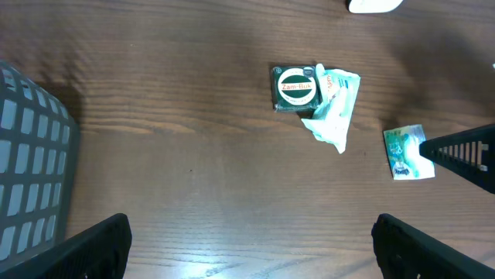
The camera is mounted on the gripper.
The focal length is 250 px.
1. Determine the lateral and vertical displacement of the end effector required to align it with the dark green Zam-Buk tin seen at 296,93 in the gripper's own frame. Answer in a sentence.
To line the gripper up with the dark green Zam-Buk tin seen at 296,93 in its own frame, it should move 2.7 inches to the right and 1.0 inches down.
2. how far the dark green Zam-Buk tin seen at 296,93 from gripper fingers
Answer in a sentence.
The dark green Zam-Buk tin seen at 296,93 lies roughly 11.5 inches from the fingertips.
